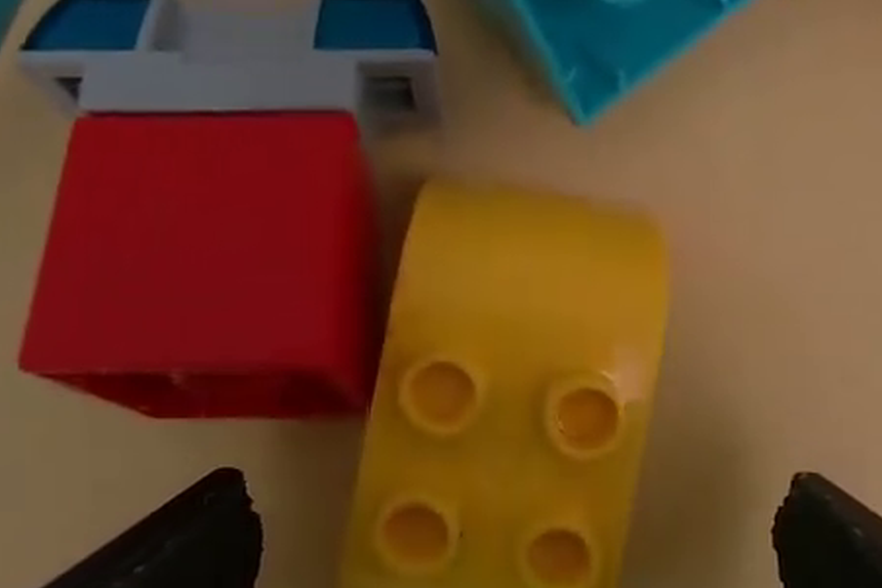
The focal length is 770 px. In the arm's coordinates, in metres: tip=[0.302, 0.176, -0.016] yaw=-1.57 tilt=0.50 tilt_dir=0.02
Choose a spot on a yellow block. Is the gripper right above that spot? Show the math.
Yellow block: at (504, 424)
Going straight down, the gripper lands at: (514, 514)
Gap right in the image ≈ -0.001 m
Gap up in the image ≈ 0.013 m
Image right, in the arm's axes = (cos(yaw), sin(yaw)) = (cos(-1.57), sin(-1.57)) = (0.001, -1.000)
Image up, in the arm's axes = (-sin(yaw), cos(yaw)) = (1.000, 0.001)
Move = gap right × image right + gap up × image up = -0.001 × (0.001, -1.000) + 0.013 × (1.000, 0.001) = (0.013, 0.001) m
New position = tip + move = (0.302, 0.176) + (0.013, 0.001) = (0.315, 0.177) m
Length of the move = √(0.013² + 0.001²) = 0.013 m
Lined up (within 0.02 m)? 0.013 < 0.02, so yes
